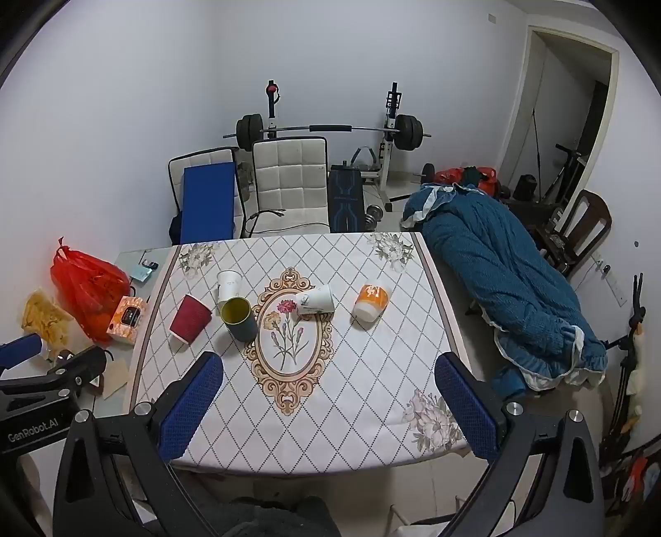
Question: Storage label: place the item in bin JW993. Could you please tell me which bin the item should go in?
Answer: The item should go in bin JW993.

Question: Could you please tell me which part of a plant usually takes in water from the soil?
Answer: The roots usually take in water from the soil.

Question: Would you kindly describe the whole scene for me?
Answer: A table with a patterned, floral cloth stands in a white-walled room, with several cups on it, some upright and some tipped over. Behind it are padded chairs and a barbell on a rack, and a large blue cover is draped over something on the right. Black robot arms reach in from the lower edges of the view.

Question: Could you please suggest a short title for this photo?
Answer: Paper cups on a patterned tablecloth

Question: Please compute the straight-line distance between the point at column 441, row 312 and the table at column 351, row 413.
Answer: 37.3 centimeters

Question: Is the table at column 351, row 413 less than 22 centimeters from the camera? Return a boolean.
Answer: false

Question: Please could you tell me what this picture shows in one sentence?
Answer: It shows robot arms in front of a cloth-covered table holding several cups, in a room with chairs and weightlifting equipment.

